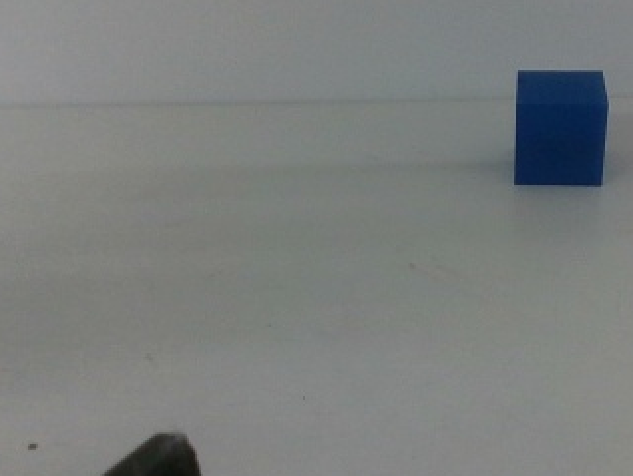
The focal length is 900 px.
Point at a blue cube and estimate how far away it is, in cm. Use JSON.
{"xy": [560, 128], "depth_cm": 49.6}
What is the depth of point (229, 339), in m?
0.400
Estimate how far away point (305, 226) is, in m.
0.488
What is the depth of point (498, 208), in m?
0.500
